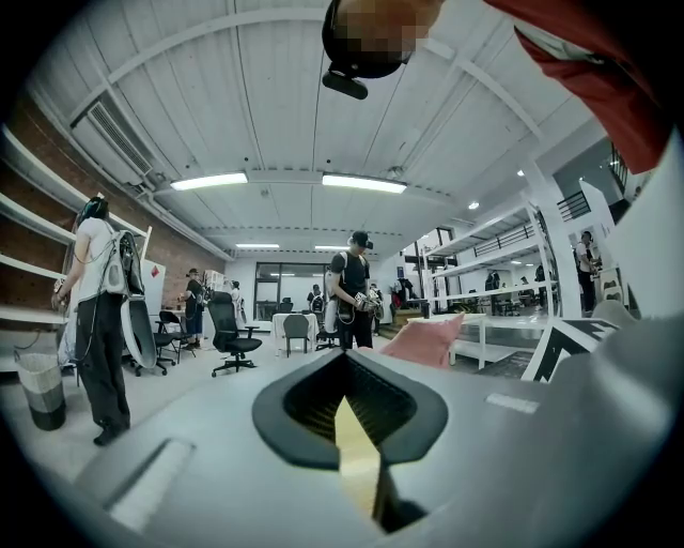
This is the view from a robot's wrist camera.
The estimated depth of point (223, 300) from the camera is 2.024m.
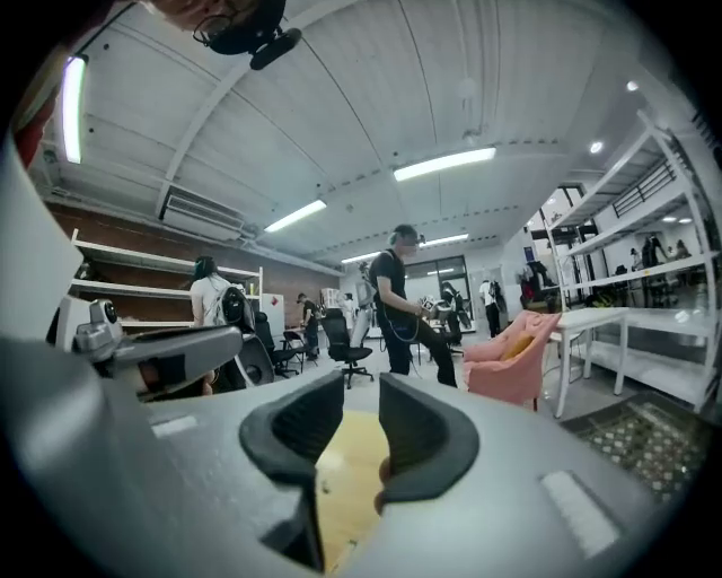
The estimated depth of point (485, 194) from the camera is 2.438m.
